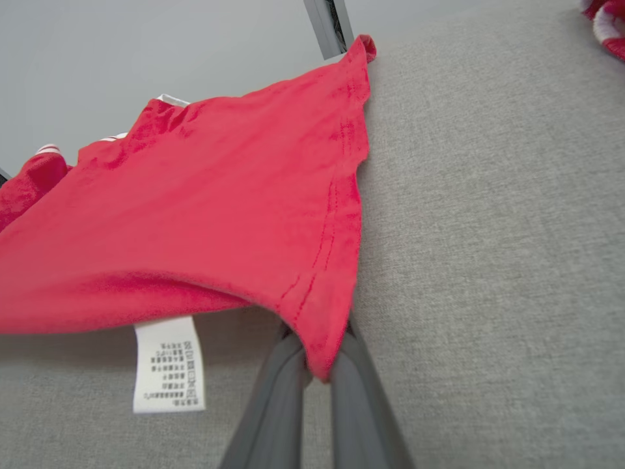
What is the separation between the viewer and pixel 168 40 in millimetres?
669

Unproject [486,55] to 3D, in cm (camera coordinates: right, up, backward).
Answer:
(12.7, 13.0, -24.0)

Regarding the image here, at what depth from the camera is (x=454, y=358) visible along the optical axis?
0.116m

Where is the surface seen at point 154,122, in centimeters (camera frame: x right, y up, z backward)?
(-18.1, 12.7, -37.6)

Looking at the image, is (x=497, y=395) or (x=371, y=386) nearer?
(x=371, y=386)

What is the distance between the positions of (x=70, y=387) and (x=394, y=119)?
0.862 feet

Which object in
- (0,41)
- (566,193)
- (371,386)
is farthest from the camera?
(0,41)

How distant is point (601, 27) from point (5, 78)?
3.522ft

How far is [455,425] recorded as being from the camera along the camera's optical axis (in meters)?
0.104

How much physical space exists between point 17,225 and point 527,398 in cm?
38.4

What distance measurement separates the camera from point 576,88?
18.0 cm

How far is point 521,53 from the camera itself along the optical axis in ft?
0.740

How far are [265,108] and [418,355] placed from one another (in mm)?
262

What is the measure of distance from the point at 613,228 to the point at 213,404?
183mm

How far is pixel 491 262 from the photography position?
0.132m

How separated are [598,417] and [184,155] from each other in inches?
12.45

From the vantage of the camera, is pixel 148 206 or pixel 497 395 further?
pixel 148 206

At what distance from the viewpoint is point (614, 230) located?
12.2 cm

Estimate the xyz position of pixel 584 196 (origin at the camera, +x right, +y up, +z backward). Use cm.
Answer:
(11.6, 1.6, -13.6)

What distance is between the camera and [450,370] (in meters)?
0.114

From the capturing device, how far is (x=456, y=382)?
11.1 cm

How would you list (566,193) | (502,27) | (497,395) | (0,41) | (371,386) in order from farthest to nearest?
(0,41) > (502,27) > (566,193) > (497,395) > (371,386)

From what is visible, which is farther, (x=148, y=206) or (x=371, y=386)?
(x=148, y=206)
